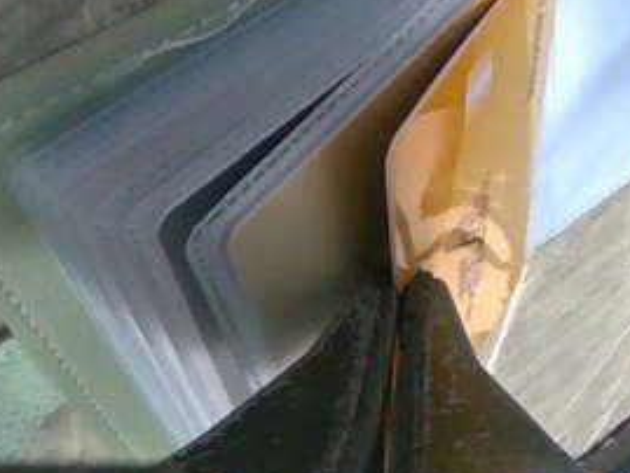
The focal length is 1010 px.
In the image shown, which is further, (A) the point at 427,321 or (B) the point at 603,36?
(B) the point at 603,36

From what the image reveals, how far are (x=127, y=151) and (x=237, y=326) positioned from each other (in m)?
0.027

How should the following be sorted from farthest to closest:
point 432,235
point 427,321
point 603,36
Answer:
point 603,36
point 432,235
point 427,321

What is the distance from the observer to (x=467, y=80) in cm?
13.2

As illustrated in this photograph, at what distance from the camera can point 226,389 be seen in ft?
0.469

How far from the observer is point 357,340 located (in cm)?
11.3

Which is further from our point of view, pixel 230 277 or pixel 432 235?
pixel 432 235

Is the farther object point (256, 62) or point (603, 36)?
point (603, 36)

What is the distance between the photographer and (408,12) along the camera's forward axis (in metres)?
0.127

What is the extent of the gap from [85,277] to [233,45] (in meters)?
0.034

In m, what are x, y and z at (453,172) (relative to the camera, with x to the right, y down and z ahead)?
(0.020, -0.009, 0.141)

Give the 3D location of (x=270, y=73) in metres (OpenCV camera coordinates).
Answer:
(-0.005, -0.020, 0.123)

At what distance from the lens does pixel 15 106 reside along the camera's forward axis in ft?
0.397

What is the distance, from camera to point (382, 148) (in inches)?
5.21

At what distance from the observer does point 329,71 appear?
0.403ft

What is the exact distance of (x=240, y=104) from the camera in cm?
12.2

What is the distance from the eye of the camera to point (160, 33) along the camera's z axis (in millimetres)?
124

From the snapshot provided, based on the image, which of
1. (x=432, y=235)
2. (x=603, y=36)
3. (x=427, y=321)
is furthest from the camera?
(x=603, y=36)

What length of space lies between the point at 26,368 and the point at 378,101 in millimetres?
69

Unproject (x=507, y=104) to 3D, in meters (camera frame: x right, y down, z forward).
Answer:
(0.028, -0.019, 0.144)

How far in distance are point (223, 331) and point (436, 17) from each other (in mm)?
48

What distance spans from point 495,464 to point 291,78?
2.33 inches
